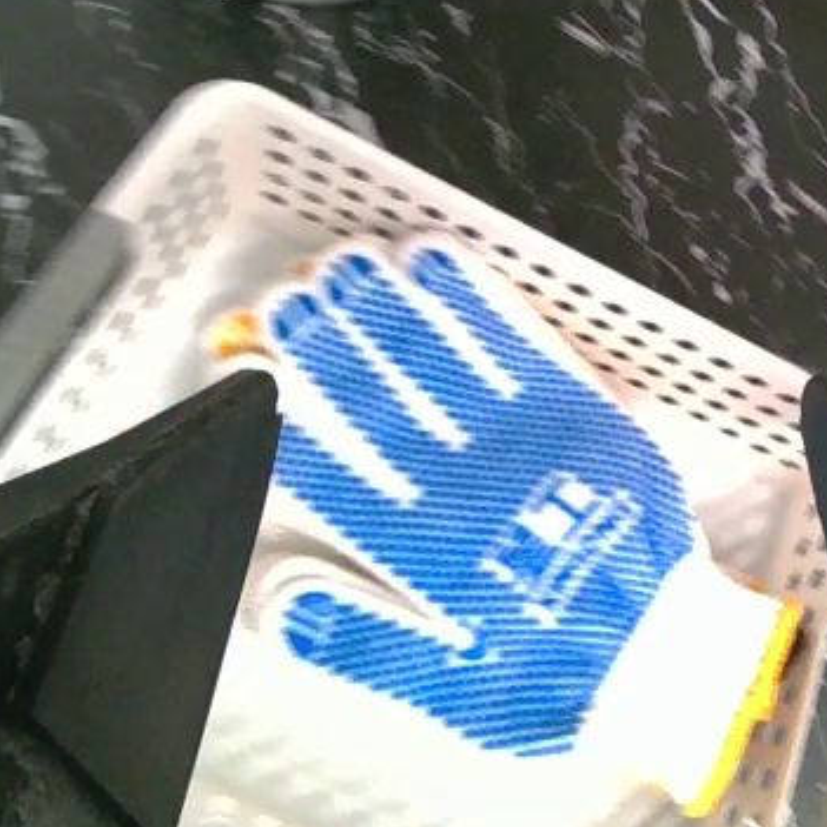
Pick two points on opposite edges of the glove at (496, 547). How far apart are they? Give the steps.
True size ≈ 12.9 cm
Edges: (350, 683), (632, 422)
Size in the image = √((632 − 350)² + (683 − 422)²) = 384 px
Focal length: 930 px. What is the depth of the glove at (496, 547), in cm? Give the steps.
Distance from the camera = focal length × true size ÷ size in the image = 930 × 12.9 ÷ 384 = 31.2 cm
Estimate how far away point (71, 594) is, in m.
0.09
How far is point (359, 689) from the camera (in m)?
0.30
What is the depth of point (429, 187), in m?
0.32
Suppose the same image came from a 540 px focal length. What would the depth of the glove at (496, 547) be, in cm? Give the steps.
Distance from the camera = focal length × true size ÷ size in the image = 540 × 12.9 ÷ 384 = 18.1 cm
